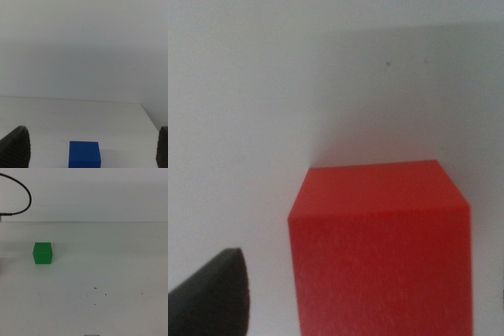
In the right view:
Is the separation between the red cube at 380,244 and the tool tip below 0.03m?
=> Yes
